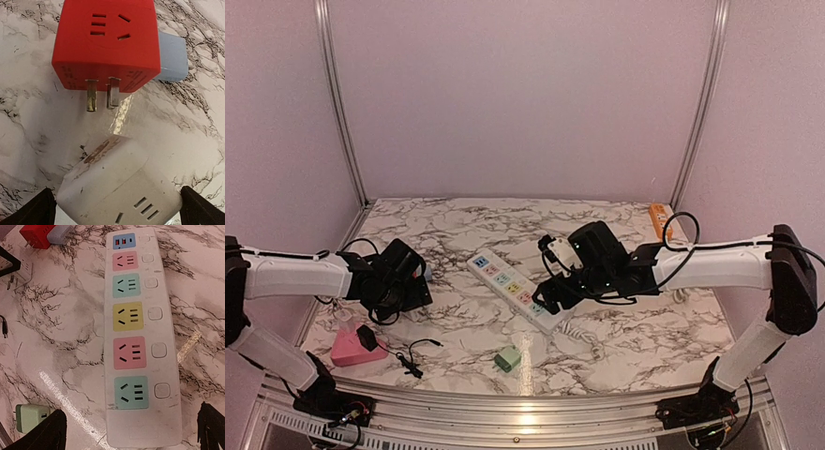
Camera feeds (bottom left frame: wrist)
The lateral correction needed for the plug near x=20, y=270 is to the left.
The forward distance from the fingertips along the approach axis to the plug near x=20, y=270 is 20.5cm.
